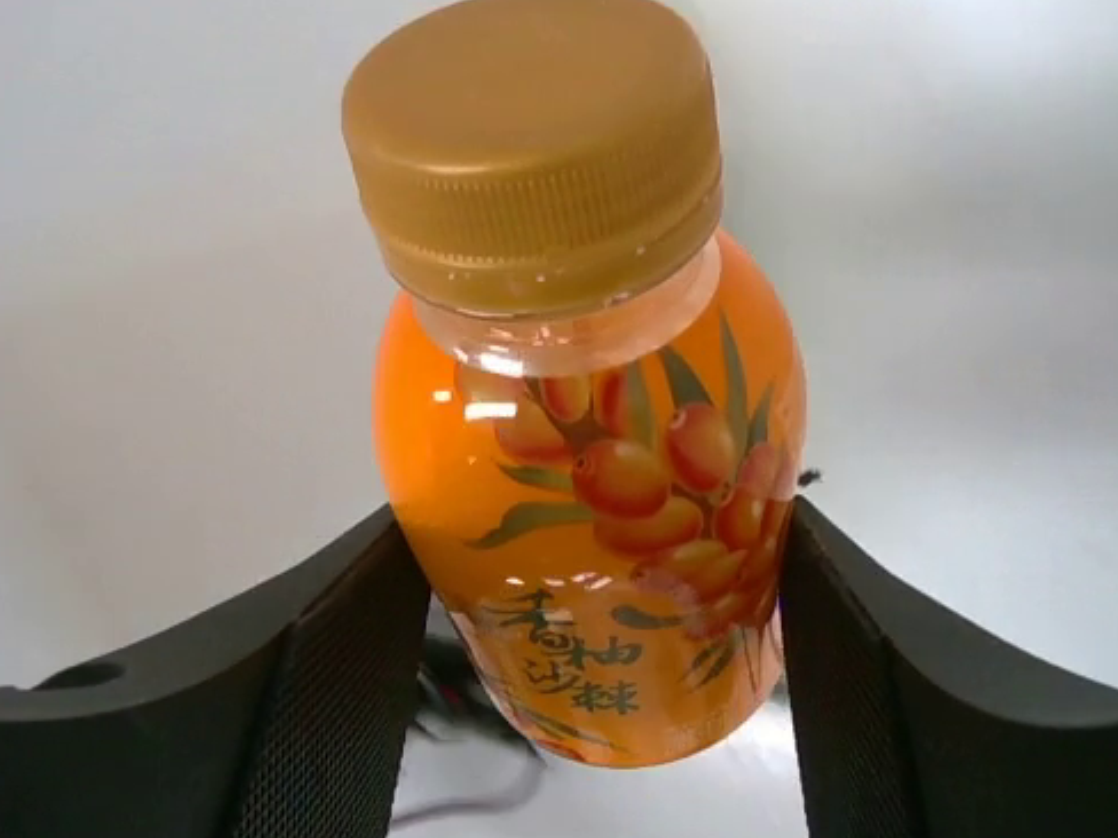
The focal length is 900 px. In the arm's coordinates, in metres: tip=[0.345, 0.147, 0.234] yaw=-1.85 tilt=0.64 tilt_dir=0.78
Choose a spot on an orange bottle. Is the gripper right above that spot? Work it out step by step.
Orange bottle: pixel (592, 374)
Where the gripper would land: (608, 505)
Offset right in the image ≈ 0.017 m
Offset up in the image ≈ 0.045 m
Image right, in the arm's axes = (cos(yaw), sin(yaw)) = (cos(-1.85), sin(-1.85)) = (-0.276, -0.961)
Image up, in the arm's axes = (-sin(yaw), cos(yaw)) = (0.961, -0.276)
Move = offset right * image right + offset up * image up = 0.017 * (-0.276, -0.961) + 0.045 * (0.961, -0.276) = (0.039, -0.029) m
Target = tip + move = (0.345, 0.147) + (0.039, -0.029) = (0.384, 0.118) m
Length of the move = sqrt(0.039^2 + (-0.029)^2) = 0.049 m
Lined up (within 0.02 m)? 0.049 >= 0.02, so no
